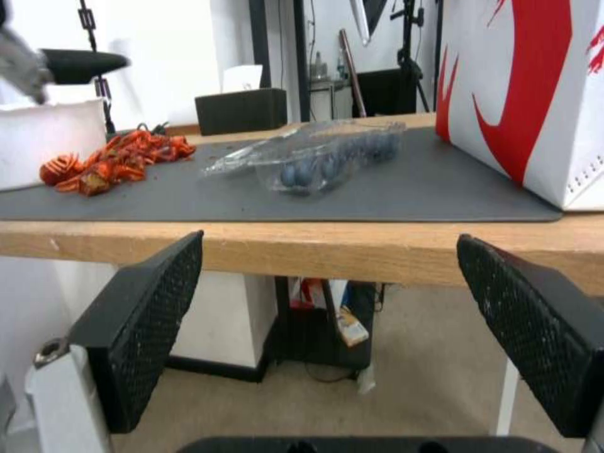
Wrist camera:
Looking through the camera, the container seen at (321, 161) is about 291 millimeters away.
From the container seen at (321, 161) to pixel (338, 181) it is 29 millimeters.
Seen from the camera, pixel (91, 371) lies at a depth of 70 millimeters.
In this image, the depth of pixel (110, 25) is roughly 928 millimeters.
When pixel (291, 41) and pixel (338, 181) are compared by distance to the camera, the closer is pixel (338, 181).
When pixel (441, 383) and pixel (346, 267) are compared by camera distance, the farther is pixel (441, 383).
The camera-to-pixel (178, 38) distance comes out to 874 millimeters.
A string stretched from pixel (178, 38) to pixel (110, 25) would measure 247 millimeters.
